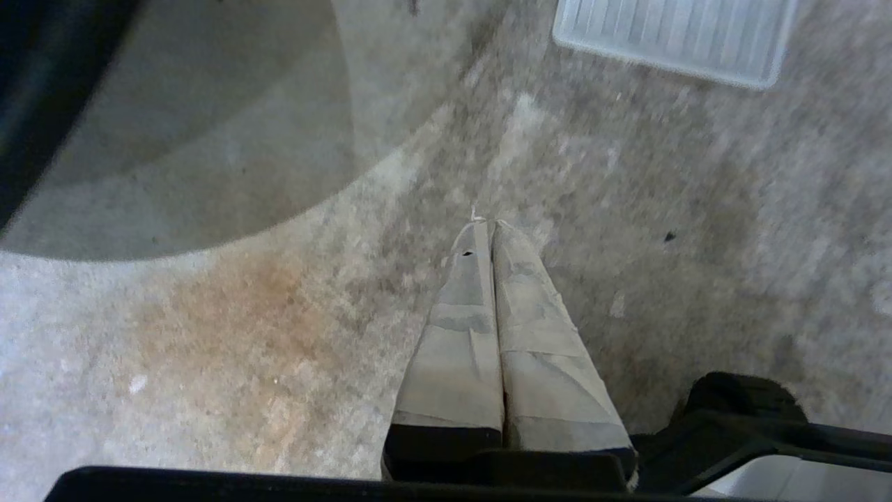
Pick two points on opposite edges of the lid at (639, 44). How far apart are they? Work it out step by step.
Real size ≈ 27.4 cm
Opposite edges: (559, 44), (787, 44)
Size in pixels = 787 - 559 = 228 px
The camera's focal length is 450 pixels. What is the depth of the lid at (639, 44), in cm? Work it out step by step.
Distance = focal length × real size / size in pixels = 450 × 27.4 / 228 = 54.1 cm
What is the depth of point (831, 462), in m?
0.314
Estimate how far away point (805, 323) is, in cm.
56.0
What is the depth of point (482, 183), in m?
0.551
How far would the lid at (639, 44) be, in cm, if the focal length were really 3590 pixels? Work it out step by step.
Distance = focal length × real size / size in pixels = 3590 × 27.4 / 228 = 431.4 cm
